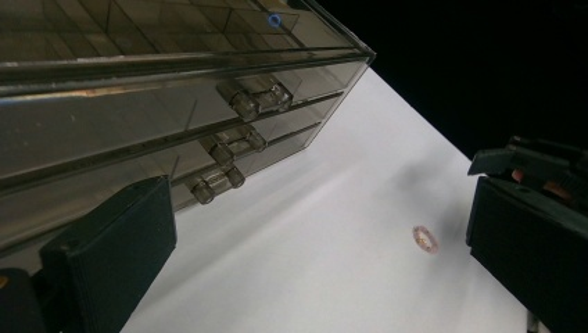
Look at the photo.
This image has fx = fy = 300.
So how far away from us is the spot at pixel column 99, row 189 in this picture in centimetres?
Answer: 10.5cm.
What's the distance to the spot at pixel column 394, row 104 from the camera position in centimetres?
Answer: 46.6cm.
By what amount is the spot at pixel column 322, row 283 deeper than the spot at pixel column 516, row 221 in centimetres?
Answer: 13.1cm.
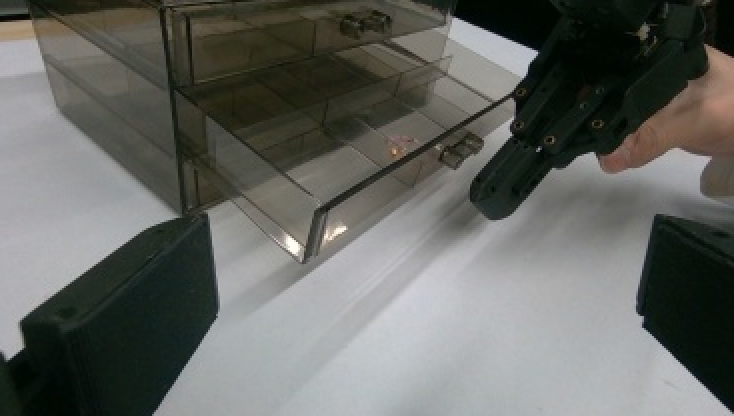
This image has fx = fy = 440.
So how far away from us is the open bottom drawer at pixel column 365, row 165 in this picture in centimetres?
Answer: 29.7cm.
What's the distance to the spot at pixel column 589, row 29 from the camera position in centimetres?
Answer: 21.8cm.
By what amount is the spot at pixel column 699, row 171 deeper than the spot at pixel column 141, row 87 in centimetres?
Answer: 18.5cm.
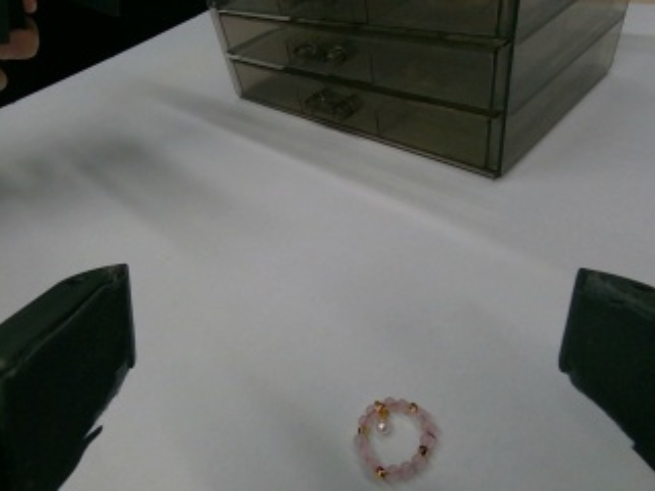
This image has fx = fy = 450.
So how far away from us is the spot at pixel column 637, row 142 in this picture in centimetres?
Answer: 23.5cm.
What's the distance to the spot at pixel column 432, row 373 from the camera position in centimetres?
Answer: 16.5cm.
By what amount is the spot at pixel column 295, row 70 deeper than the spot at pixel column 647, row 279 in centimetres?
Answer: 12.0cm.
